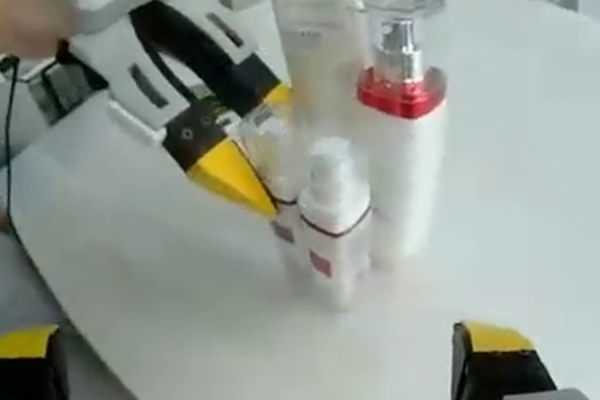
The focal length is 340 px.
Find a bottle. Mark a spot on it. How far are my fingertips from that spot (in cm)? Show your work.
Where the fingertips would meet: at (286, 320), depth ≈ 12.8 cm
Bottle: at (336, 196), depth ≈ 14.0 cm
Forward = object depth − fingertip depth = 14.0 − 12.8 = 1.2 cm
Right of the fingertips ≈ 2.2 cm
Down from the fingertips ≈ -5.0 cm
Straight-line distance = √(forward² + right² + down²) = √(1.2² + 2.2² + (-5.0)²) = 5.6 cm
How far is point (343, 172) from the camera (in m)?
0.136
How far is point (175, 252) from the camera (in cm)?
27.1
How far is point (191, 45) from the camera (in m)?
0.174
